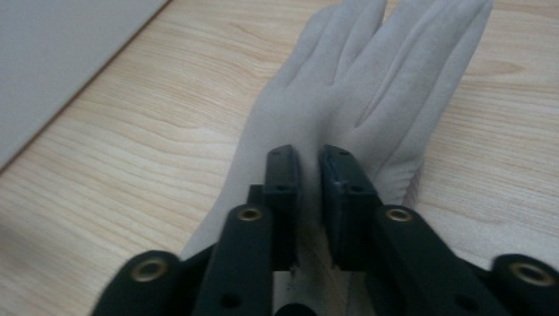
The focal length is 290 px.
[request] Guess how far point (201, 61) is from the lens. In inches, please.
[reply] 8.0in
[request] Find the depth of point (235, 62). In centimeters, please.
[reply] 19.7cm
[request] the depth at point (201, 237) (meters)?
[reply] 0.116m
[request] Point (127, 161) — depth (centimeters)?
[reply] 16.7cm
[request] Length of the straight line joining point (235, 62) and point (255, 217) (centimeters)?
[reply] 15.4cm
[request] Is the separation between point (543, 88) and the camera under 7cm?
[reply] no
